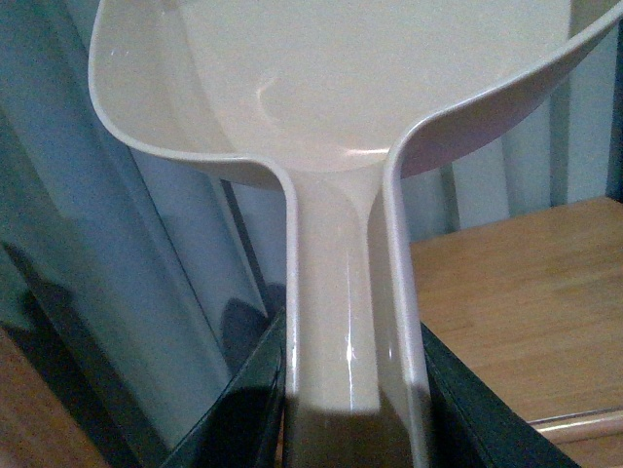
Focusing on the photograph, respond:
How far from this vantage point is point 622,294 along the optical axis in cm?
46.1

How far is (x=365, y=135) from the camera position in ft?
0.578

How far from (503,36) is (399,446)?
16.4 cm

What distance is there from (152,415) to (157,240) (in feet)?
1.318

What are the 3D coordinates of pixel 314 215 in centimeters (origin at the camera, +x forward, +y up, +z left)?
(10.1, 0.6, -0.1)

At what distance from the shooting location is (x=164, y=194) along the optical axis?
0.645 metres

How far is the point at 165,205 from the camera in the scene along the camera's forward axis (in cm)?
65.3

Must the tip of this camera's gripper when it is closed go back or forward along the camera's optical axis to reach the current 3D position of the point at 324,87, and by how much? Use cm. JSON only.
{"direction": "forward", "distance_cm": 8.6}

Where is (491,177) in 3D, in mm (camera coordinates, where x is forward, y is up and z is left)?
(667, 105, -310)

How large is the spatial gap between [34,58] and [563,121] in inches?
31.97

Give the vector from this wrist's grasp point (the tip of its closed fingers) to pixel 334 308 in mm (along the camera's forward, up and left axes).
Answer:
(-10, 5, 3)

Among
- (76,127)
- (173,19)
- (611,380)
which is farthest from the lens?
(76,127)

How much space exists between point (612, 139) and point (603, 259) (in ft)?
0.766

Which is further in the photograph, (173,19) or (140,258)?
(140,258)

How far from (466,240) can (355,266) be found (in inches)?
24.97

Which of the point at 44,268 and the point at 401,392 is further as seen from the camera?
the point at 44,268

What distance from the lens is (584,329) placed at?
435 millimetres

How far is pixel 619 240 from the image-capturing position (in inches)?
21.75

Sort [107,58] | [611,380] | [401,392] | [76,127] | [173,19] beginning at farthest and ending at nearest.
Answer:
1. [76,127]
2. [611,380]
3. [173,19]
4. [107,58]
5. [401,392]

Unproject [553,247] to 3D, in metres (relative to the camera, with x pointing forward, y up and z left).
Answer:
(0.585, -0.012, -0.368)

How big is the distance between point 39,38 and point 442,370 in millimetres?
715

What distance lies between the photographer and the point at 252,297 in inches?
29.87

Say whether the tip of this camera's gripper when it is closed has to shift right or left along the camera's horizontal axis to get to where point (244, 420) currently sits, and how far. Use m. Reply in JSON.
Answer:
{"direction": "left", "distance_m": 0.020}

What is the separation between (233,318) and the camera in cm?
75.3

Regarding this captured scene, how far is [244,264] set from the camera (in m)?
0.747

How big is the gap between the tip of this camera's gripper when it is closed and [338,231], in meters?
0.023

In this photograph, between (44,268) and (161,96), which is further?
(44,268)
